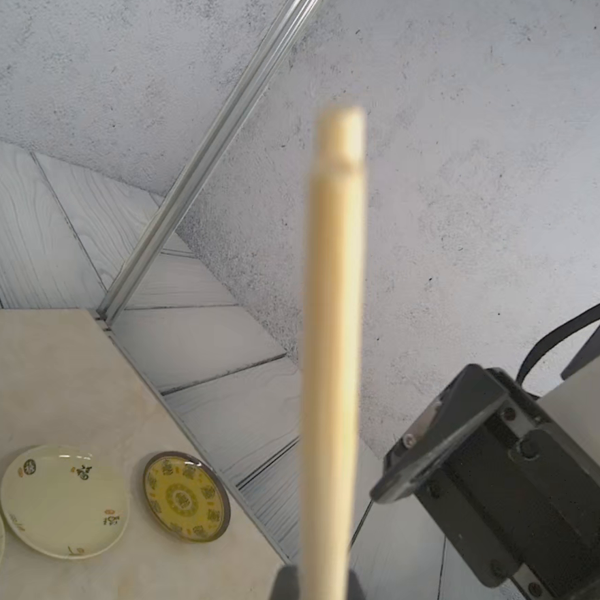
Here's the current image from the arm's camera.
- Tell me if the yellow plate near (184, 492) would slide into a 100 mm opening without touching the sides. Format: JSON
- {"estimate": false}
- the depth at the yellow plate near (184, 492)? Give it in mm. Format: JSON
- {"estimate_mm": 694}
